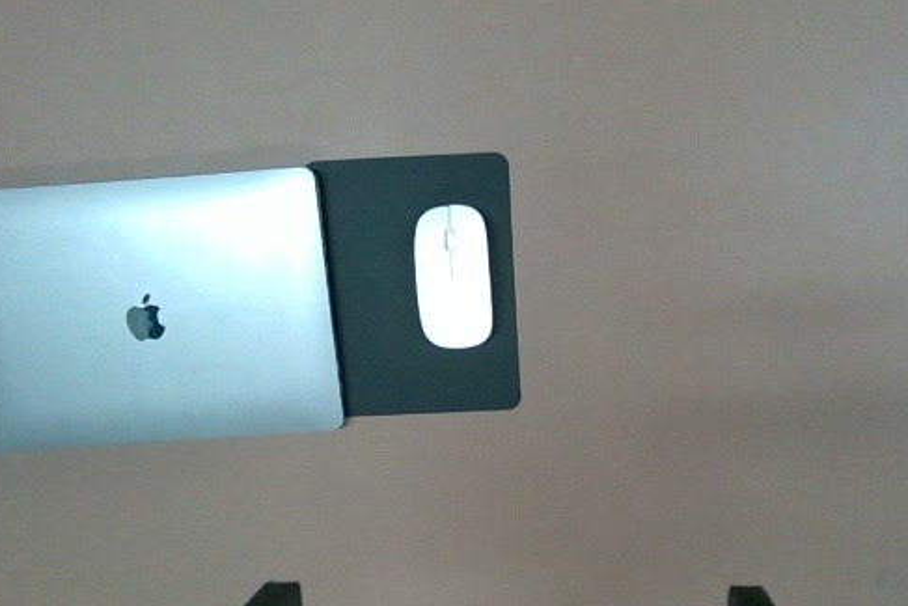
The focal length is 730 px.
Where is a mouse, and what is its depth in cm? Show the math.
Position in the image: (455, 276)
Opposite edges: (448, 205), (458, 347)
Size in pixels = √((458 - 448)² + (347 - 205)²) = 142 px
True size ≈ 11.3 cm
Depth = focal length · true size / size in pixels = 730 · 11.3 / 142 = 58.1 cm
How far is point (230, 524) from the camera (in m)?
0.61
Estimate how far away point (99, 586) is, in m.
0.62
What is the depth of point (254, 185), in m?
0.56
